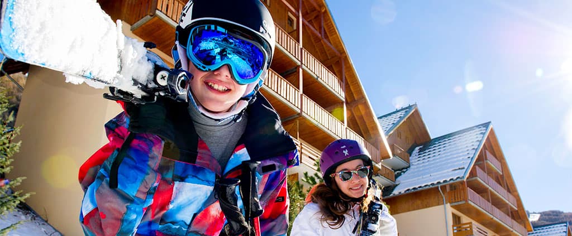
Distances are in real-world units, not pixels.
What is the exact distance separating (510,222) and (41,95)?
89.8 feet

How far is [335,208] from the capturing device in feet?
13.4

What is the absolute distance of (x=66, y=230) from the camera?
1105cm

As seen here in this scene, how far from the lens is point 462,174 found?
23.6 metres

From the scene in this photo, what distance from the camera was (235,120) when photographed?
2.22 m

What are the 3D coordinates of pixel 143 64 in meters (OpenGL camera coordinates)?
(-0.40, 0.15, -1.39)

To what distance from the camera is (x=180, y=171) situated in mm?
2027

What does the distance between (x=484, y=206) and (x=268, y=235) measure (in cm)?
2655

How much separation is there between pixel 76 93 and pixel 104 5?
3209 millimetres

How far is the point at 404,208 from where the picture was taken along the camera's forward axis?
25.6 metres

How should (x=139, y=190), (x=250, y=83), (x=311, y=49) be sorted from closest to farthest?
(x=139, y=190), (x=250, y=83), (x=311, y=49)

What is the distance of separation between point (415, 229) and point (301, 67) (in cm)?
1132

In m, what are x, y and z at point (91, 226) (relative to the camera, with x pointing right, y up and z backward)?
(-0.69, -0.39, -1.77)

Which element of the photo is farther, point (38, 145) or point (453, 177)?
point (453, 177)

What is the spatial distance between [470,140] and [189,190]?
2893cm

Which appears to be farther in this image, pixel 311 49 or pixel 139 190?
pixel 311 49

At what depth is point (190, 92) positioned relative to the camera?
2045 mm

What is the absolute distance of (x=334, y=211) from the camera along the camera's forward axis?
4070mm

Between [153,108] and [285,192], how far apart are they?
2.80 ft

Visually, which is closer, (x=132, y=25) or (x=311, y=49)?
(x=132, y=25)

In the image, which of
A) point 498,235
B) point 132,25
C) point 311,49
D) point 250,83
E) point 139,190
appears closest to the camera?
point 139,190

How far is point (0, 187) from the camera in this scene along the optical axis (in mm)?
8555

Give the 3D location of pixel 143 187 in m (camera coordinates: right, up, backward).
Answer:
(-0.50, -0.25, -1.76)
